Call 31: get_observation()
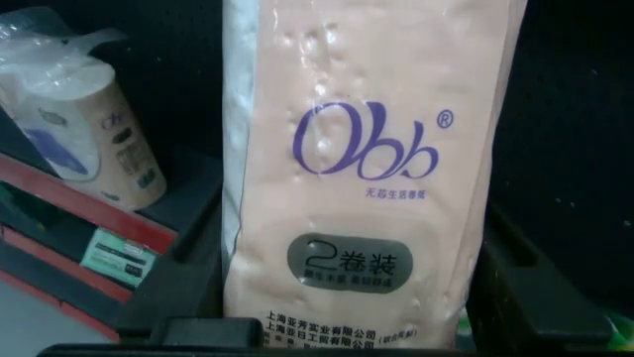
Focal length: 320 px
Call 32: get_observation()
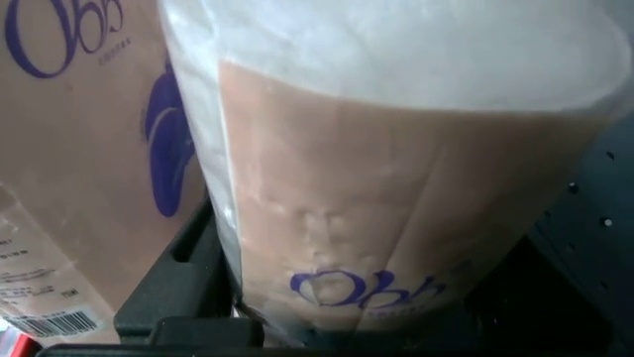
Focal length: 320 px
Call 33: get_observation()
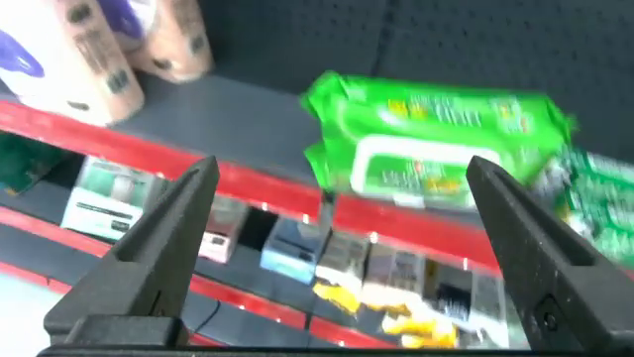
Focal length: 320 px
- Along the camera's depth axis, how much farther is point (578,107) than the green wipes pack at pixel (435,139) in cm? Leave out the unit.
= 23.6
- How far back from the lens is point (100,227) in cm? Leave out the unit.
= 69.8
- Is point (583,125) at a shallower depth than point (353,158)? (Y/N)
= N
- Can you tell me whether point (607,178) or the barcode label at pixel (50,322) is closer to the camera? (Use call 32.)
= barcode label at pixel (50,322)
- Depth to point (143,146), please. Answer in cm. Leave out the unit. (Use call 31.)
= 40.5
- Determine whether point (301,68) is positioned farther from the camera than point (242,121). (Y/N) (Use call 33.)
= Y
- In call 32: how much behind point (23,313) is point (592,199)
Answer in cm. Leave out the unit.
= 7.4
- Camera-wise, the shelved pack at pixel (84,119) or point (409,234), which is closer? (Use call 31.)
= point (409,234)
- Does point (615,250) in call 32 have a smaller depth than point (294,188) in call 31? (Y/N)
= N
